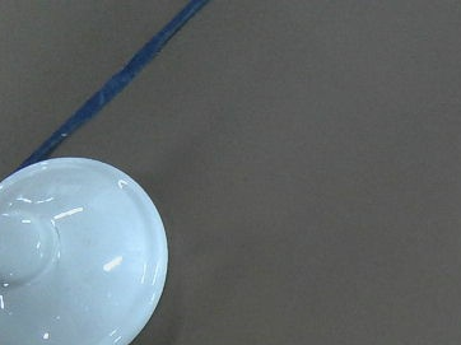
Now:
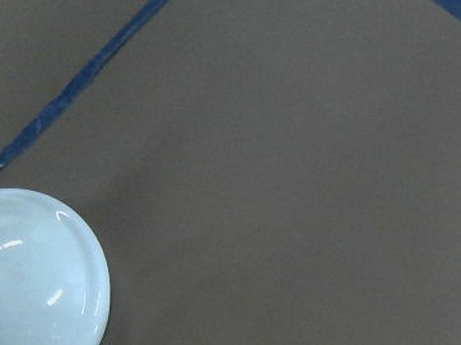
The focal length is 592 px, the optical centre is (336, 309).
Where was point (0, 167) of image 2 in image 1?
[64, 137]
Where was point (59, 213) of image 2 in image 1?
[121, 182]
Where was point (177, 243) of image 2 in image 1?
[231, 218]
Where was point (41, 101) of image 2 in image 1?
[104, 75]
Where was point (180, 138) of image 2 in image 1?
[237, 116]
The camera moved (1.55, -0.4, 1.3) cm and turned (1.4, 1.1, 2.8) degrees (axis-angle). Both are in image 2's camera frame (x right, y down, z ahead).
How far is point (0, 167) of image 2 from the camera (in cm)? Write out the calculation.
In image 1: (64, 137)
Lens distortion: small
With the camera's turn undone = (64, 137) rotated by (-1.4, -1.1, -2.8) degrees = (44, 165)
Disparity in x = 44 − 0 = 44 px
Pixels from centre = 44 − 336 = -292 px
Depth = (focal length × move right − pixels from centre × move ahead) / disparity = (592 × 1.55 − (-292) × 1.3) / 44 = (917.6 − (-379.6)) / 44 = 1297.2 / 44 = 29.5 cm
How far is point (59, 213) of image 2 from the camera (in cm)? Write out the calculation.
In image 1: (121, 182)
Lens distortion: small
With the camera's turn undone = (121, 182) rotated by (-1.4, -1.1, -2.8) degrees = (103, 207)
Disparity in x = 103 − 59 = 44 px
Pixels from centre = 103 − 336 = -233 px
Depth = (focal length × move right − pixels from centre × move ahead) / disparity = (592 × 1.55 − (-233) × 1.3) / 44 = (917.6 − (-302.9)) / 44 = 1220.5 / 44 = 27.7 cm
